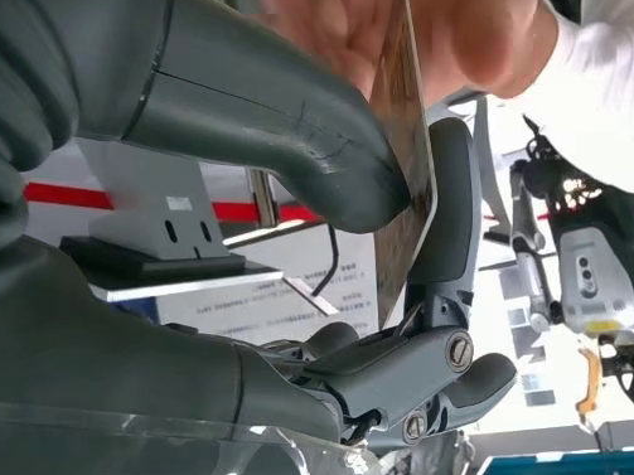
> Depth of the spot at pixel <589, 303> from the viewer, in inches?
56.9 inches
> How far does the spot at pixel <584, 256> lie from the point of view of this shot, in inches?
57.3 inches
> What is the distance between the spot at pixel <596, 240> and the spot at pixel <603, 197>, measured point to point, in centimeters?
15.1 centimeters
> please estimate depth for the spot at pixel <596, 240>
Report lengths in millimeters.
1434 millimeters
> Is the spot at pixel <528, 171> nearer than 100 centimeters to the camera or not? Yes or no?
No
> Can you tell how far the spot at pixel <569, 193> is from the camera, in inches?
62.3 inches
